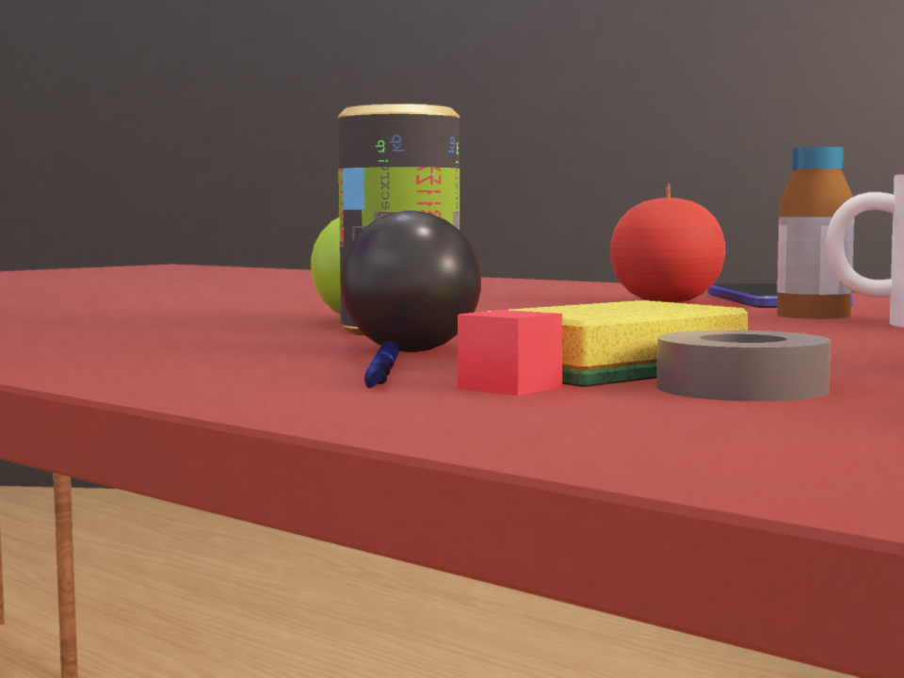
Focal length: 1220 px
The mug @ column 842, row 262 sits 2 feet from the camera.
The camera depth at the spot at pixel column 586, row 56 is 11 feet.
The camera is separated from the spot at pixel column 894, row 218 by 2 feet.
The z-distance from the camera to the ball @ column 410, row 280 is 2 feet.
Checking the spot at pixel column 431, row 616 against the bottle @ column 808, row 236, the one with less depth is the bottle @ column 808, row 236.
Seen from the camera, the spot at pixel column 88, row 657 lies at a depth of 7 feet.
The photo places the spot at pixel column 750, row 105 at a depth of 11 feet.
